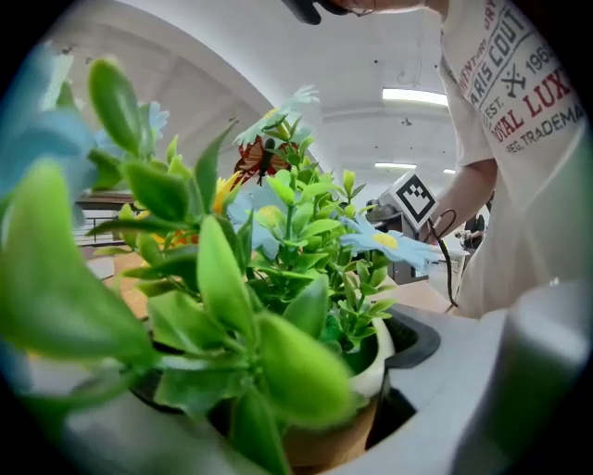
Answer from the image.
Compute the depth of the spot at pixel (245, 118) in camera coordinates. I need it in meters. 2.643
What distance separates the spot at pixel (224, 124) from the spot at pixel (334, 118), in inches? 105.4
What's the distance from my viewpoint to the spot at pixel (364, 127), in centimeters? 249.1
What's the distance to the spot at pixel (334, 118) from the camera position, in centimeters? 236.2
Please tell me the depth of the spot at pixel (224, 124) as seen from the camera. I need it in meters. 2.792
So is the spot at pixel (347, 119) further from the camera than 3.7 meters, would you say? no
